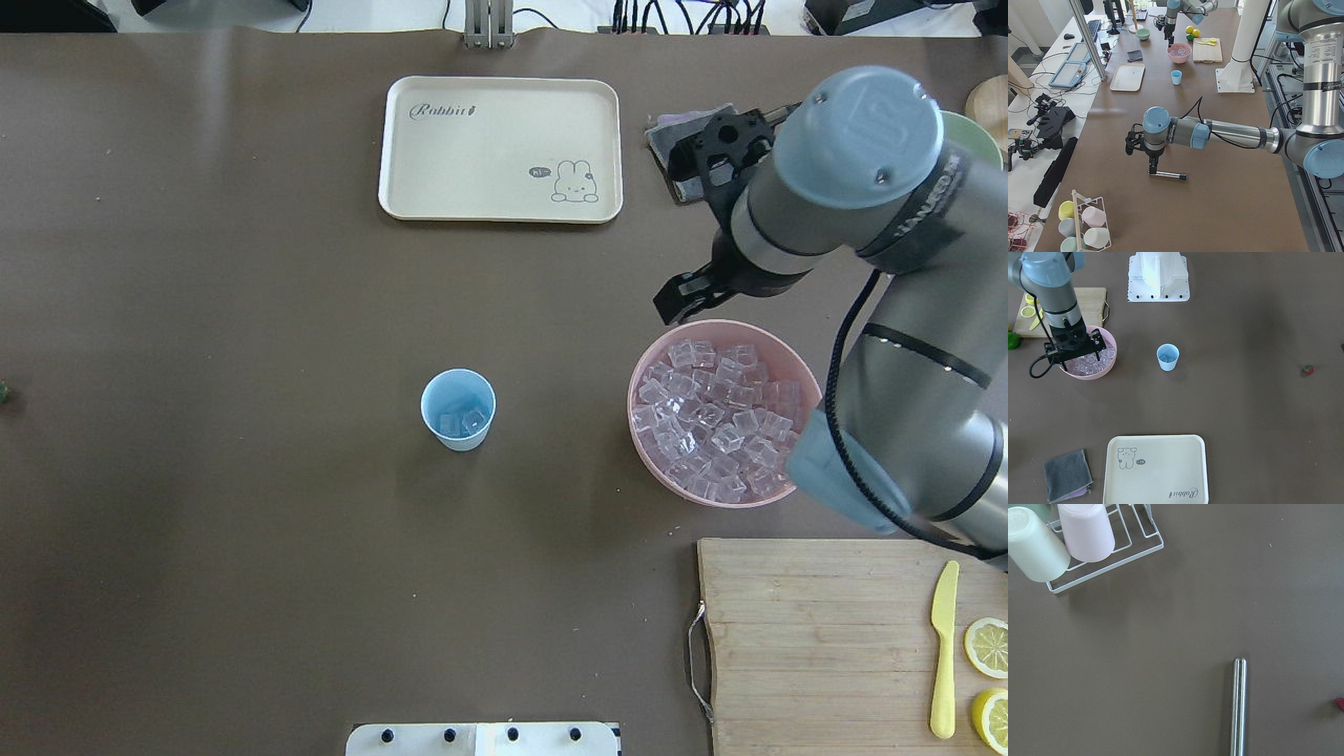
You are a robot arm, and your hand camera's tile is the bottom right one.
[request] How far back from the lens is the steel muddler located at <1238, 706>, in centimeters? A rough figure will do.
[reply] About 41 centimeters.
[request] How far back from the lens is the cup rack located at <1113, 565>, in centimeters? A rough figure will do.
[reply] About 45 centimeters.
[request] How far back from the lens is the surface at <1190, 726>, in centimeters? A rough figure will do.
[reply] About 41 centimeters.
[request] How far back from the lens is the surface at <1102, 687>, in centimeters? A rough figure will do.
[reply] About 42 centimeters.
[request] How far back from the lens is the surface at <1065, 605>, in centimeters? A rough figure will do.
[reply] About 44 centimeters.
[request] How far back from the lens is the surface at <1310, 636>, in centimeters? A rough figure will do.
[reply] About 44 centimeters.
